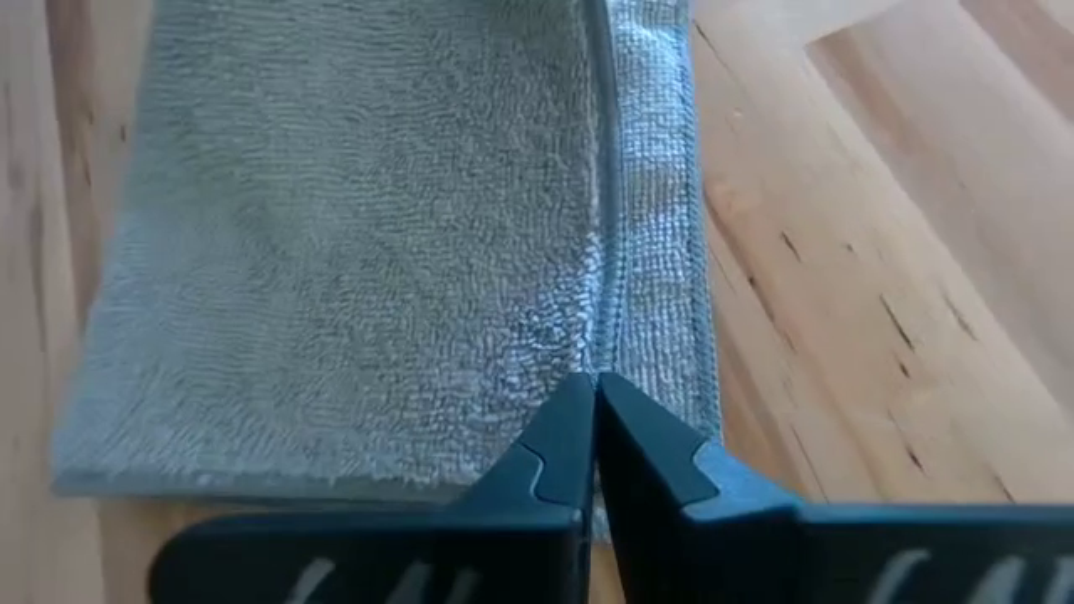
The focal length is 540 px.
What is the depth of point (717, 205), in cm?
14.2
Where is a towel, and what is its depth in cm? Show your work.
Position in the image: (408, 244)
Edges: (109, 251), (703, 251)
Size in pixels = 703 − 109 = 594 px
True size ≈ 17.1 cm
Distance from the camera = focal length × true size / size in pixels = 540 × 17.1 / 594 = 15.5 cm
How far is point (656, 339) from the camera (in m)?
0.13
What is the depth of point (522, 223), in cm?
14.4
